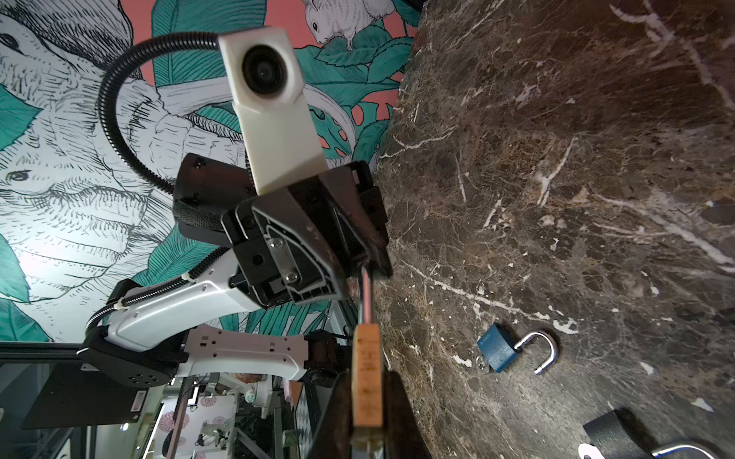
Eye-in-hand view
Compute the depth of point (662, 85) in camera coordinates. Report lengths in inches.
8.3 in
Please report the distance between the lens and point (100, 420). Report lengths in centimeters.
68.6 cm
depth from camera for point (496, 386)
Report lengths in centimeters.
29.3 cm
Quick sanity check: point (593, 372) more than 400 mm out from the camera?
no
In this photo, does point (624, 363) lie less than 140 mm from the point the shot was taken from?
no
